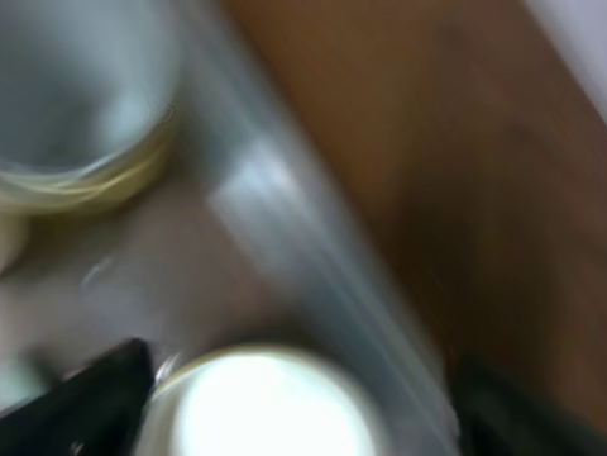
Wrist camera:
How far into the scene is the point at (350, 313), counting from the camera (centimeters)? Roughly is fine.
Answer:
26 cm
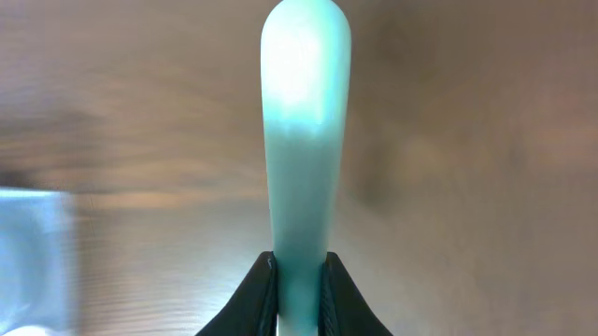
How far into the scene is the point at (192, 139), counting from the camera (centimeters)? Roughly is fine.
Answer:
25 cm
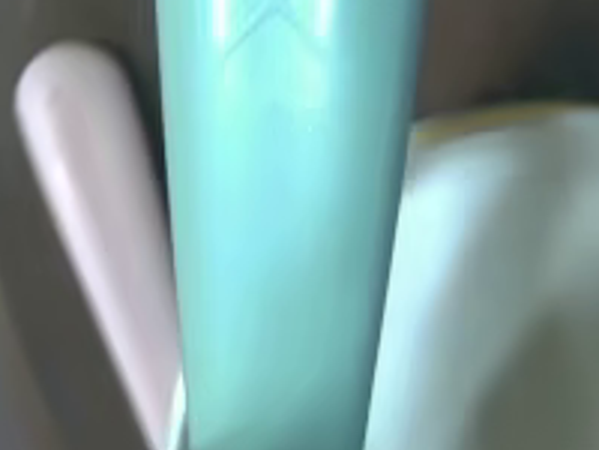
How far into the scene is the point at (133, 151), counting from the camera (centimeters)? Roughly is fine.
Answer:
20 cm
